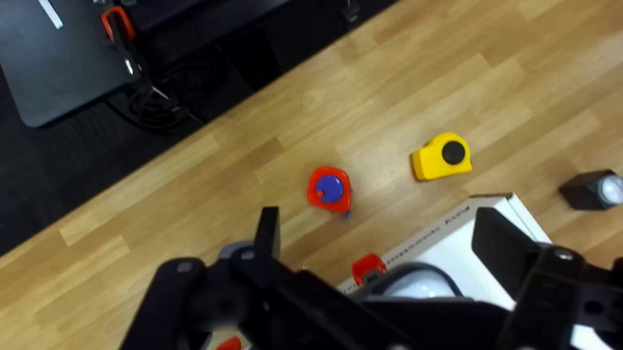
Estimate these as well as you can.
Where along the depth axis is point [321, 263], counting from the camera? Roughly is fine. about 47 cm
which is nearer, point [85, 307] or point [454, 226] point [454, 226]
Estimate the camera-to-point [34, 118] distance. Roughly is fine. about 44 cm
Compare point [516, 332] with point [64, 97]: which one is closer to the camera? point [516, 332]
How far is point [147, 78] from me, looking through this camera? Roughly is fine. about 40 cm
